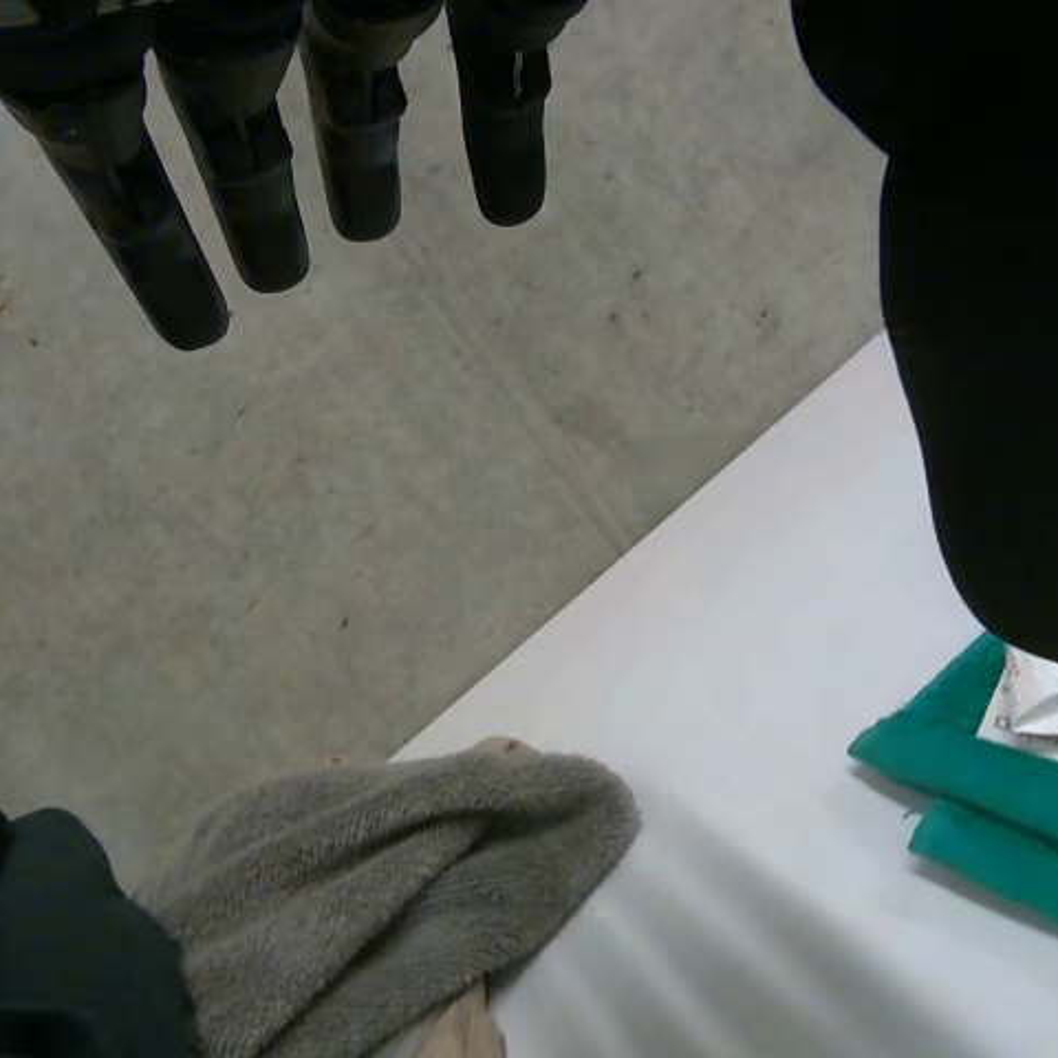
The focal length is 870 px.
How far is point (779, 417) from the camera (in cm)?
72.6
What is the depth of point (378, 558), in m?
0.633
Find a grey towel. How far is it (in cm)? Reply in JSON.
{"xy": [338, 902], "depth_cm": 30.3}
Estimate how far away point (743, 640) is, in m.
0.435
